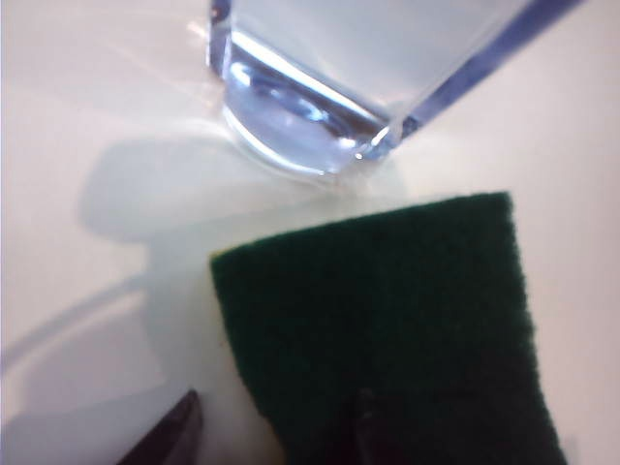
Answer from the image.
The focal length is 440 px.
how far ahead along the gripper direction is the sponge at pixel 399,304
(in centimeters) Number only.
2.0
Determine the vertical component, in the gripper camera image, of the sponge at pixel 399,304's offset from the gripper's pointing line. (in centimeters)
up by 1.3
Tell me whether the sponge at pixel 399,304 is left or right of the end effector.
right
